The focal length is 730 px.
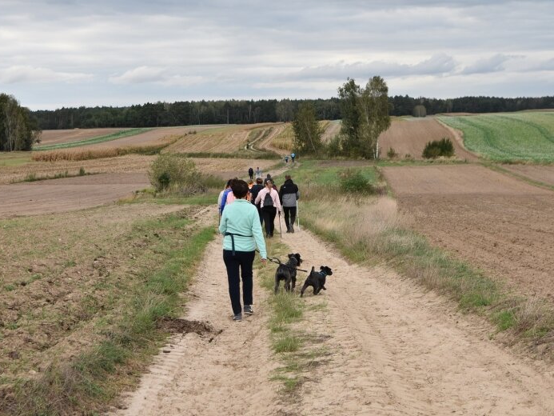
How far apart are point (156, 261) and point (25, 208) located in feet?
81.9

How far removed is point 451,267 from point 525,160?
189ft

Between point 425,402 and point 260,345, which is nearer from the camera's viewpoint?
point 425,402

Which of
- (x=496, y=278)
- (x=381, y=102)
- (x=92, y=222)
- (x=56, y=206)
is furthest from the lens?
(x=381, y=102)

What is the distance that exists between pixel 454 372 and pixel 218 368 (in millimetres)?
2813

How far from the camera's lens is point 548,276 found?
13.3 m

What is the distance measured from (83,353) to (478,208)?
25771 mm

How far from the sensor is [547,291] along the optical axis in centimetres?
1159

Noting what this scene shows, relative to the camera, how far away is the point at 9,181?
60.5 meters

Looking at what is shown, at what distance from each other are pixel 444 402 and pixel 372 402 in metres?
0.79

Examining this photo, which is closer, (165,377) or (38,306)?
(165,377)

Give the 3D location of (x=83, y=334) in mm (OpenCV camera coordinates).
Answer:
(-2491, 1621, 9398)

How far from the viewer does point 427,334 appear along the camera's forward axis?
33.0 feet

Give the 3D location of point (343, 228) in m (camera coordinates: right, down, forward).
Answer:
(1.95, 0.60, 21.53)

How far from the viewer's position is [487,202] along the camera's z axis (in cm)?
3482

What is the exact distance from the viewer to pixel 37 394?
276 inches

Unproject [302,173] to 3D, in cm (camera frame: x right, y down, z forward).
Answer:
(202, -274, 5782)

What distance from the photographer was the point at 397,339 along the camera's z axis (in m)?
9.79

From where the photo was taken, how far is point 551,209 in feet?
104

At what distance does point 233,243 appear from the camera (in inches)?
439

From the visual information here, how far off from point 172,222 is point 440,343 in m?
17.0

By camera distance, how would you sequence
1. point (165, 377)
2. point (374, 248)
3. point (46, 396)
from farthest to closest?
point (374, 248), point (165, 377), point (46, 396)
